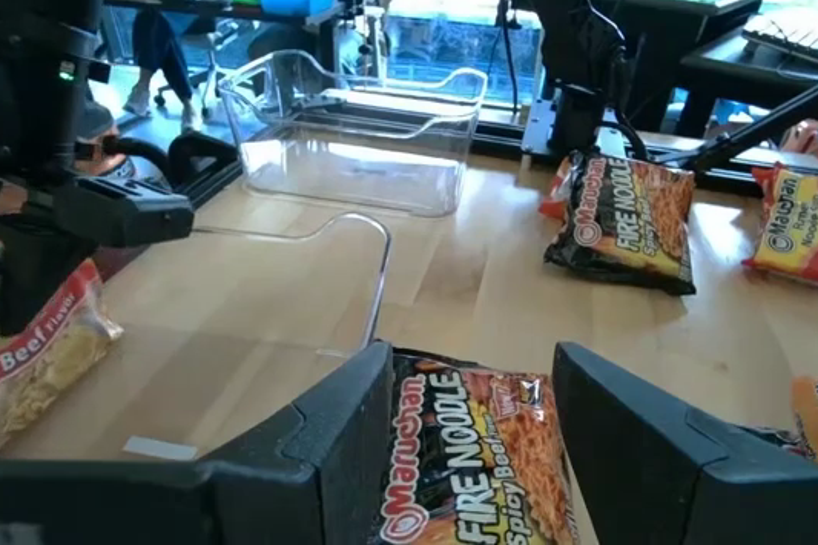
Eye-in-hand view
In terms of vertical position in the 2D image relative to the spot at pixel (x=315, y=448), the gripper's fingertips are further up.
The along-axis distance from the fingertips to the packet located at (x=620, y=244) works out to 31.4 cm.
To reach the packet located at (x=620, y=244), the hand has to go right.
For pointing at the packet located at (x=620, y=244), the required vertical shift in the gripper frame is down.
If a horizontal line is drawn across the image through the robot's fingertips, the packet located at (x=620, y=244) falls above it.
